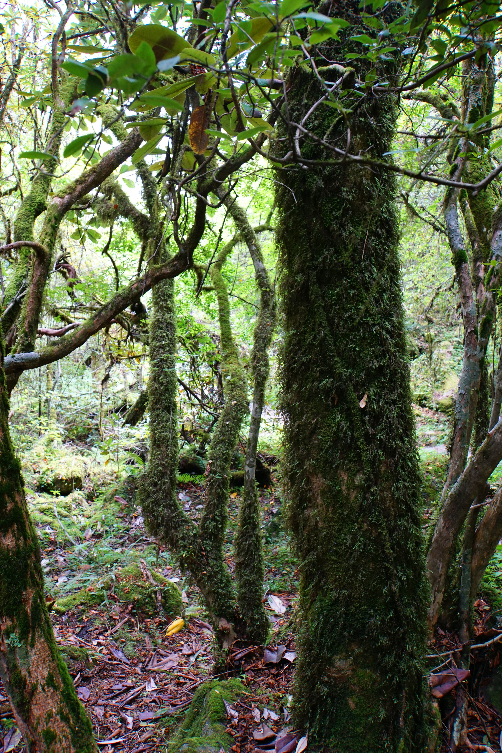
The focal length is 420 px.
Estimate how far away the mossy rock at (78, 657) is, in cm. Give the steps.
Edges: (59, 646), (93, 667)
True size ≈ 29.5 cm
Size in the image = √((93 - 59)² + (667 - 646)²) = 40 px
Distance = focal length · true size / size in the image = 420 · 29.5 / 40 = 309.8 cm
